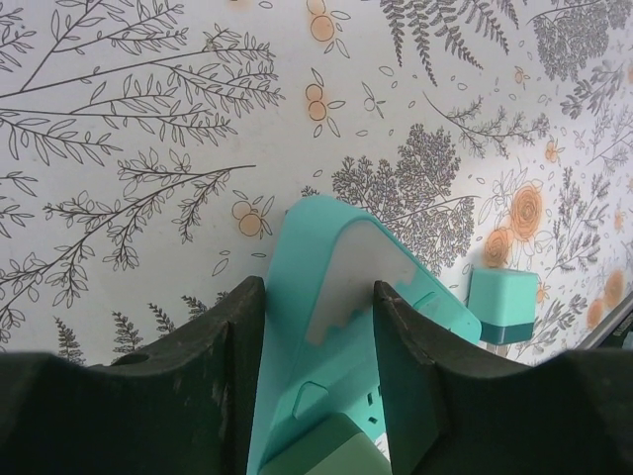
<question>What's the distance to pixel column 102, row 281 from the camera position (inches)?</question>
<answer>5.5 inches</answer>
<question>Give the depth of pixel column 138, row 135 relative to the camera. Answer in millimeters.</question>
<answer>141 millimeters</answer>
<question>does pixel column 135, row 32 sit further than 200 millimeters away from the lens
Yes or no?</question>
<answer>No</answer>
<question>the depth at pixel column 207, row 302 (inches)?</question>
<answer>6.4 inches</answer>
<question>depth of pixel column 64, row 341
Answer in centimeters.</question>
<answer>13.6 centimeters</answer>
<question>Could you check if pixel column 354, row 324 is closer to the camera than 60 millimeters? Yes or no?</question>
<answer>No</answer>
